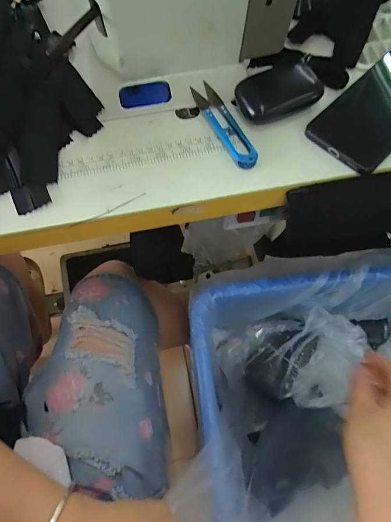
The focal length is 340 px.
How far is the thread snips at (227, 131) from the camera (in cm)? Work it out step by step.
Edges: (191, 86), (248, 169)
Actual size ≈ 10.2 cm
Size in pixels = sqrt((248 - 191)^2 + (169 - 86)^2) = 101 px
Depth = focal length * actual size / size in pixels = 340 * 10.2 / 101 = 34.3 cm
